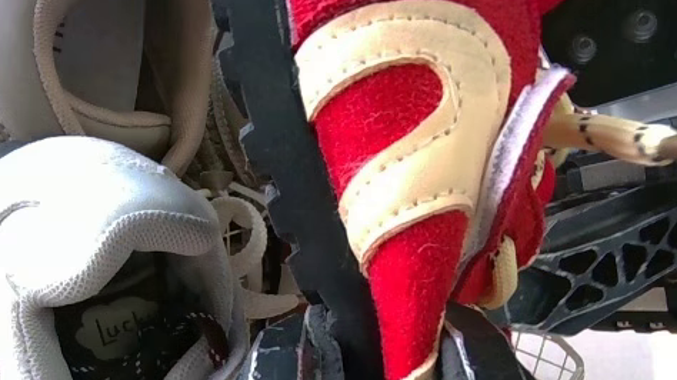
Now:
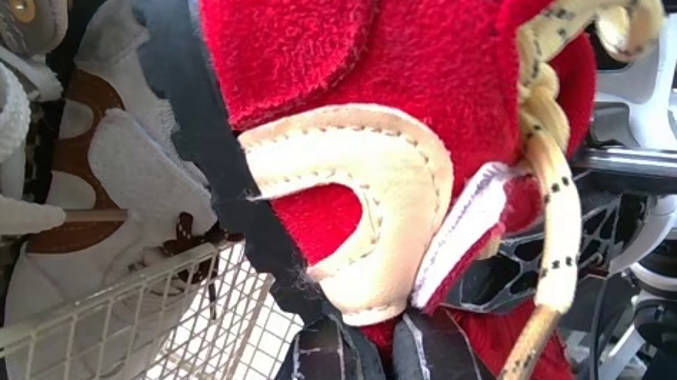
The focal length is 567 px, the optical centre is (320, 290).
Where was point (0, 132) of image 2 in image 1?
[251, 249]
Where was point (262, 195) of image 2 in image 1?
moved
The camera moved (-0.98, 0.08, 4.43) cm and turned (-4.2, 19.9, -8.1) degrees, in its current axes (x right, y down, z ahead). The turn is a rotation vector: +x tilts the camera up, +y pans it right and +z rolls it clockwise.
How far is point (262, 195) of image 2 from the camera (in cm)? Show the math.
In image 1: it moved, so can't triangulate
Estimated depth ≈ 8.2 cm
